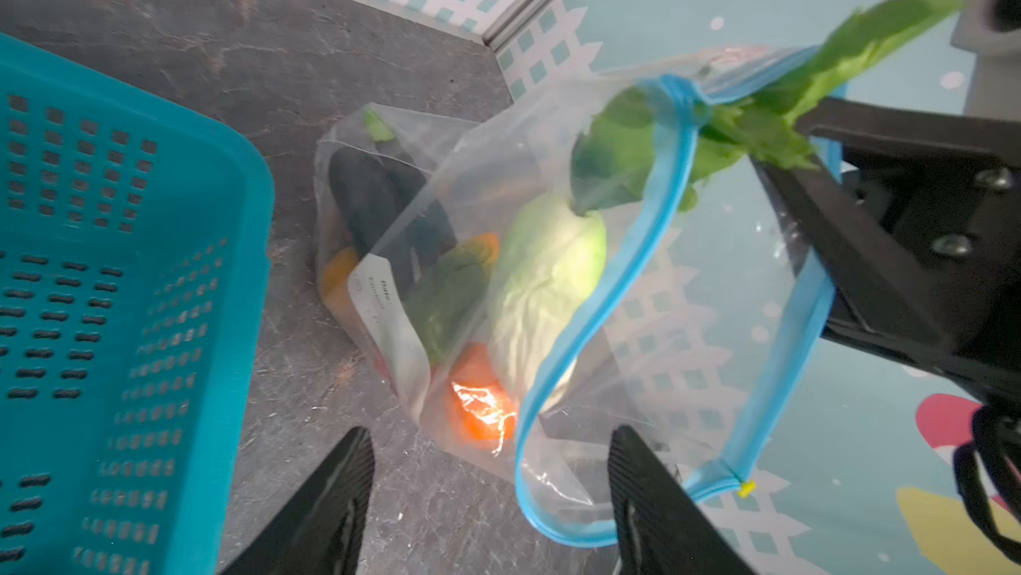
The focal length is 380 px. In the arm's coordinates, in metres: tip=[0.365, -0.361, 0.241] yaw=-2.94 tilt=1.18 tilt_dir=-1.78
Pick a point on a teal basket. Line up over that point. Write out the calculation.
Teal basket: at (108, 197)
Where the gripper would land: (226, 471)
Offset right in the image ≈ -0.103 m
Offset up in the image ≈ 0.118 m
Image right, in the arm's axes = (cos(yaw), sin(yaw)) = (cos(-2.94), sin(-2.94)) = (-0.980, -0.200)
Image up, in the arm's axes = (-sin(yaw), cos(yaw)) = (0.200, -0.980)
Move = offset right * image right + offset up * image up = -0.103 * (-0.980, -0.200) + 0.118 * (0.200, -0.980) = (0.125, -0.095) m
New position = tip + move = (0.365, -0.361) + (0.125, -0.095) = (0.490, -0.456) m
Distance to move = sqrt(0.125^2 + (-0.095)^2) = 0.157 m
Lined up before moving (within 0.02 m)? 0.157 >= 0.02, so no
